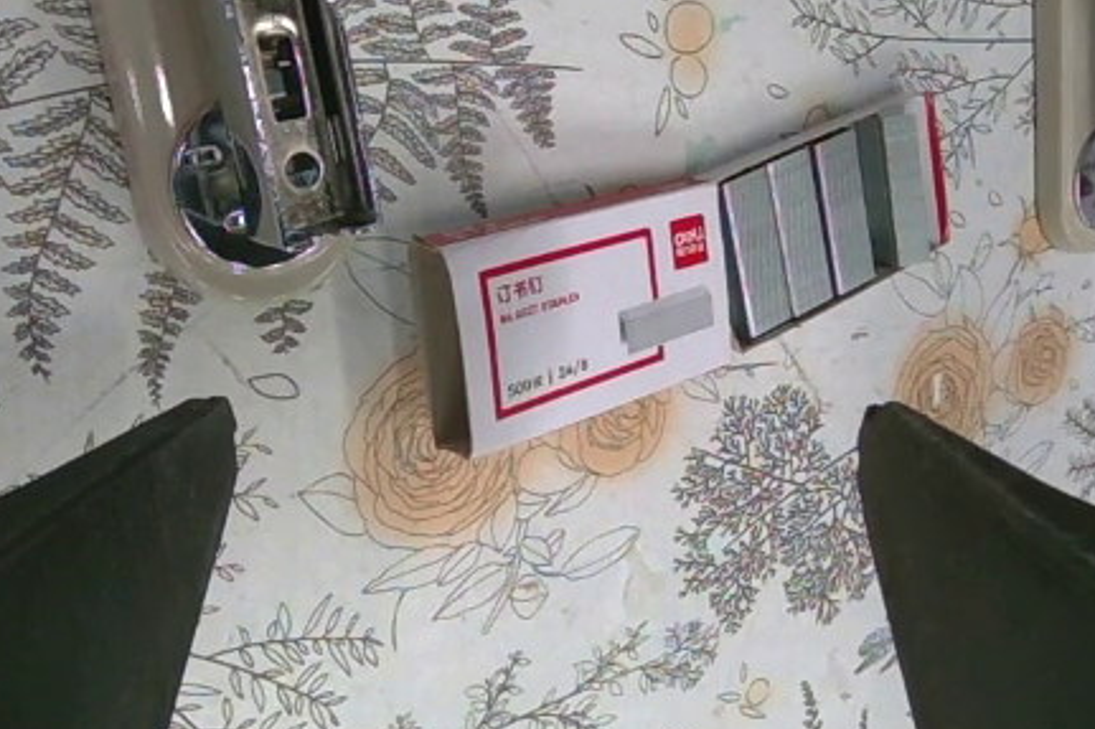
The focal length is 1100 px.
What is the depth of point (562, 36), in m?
0.210
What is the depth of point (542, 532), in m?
0.227
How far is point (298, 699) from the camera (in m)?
0.203
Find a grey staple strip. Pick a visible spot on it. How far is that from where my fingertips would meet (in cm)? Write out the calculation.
Where the fingertips would meet: at (548, 424), depth ≈ 14.9 cm
Grey staple strip: at (793, 186), depth ≈ 23.6 cm
Forward = object depth − fingertip depth = 23.6 − 14.9 = 8.7 cm
Right of the fingertips ≈ 5.2 cm
Down from the fingertips ≈ -4.0 cm
Total distance = √(forward² + right² + down²) = √(8.7² + 5.2² + (-4.0)²) = 10.9 cm
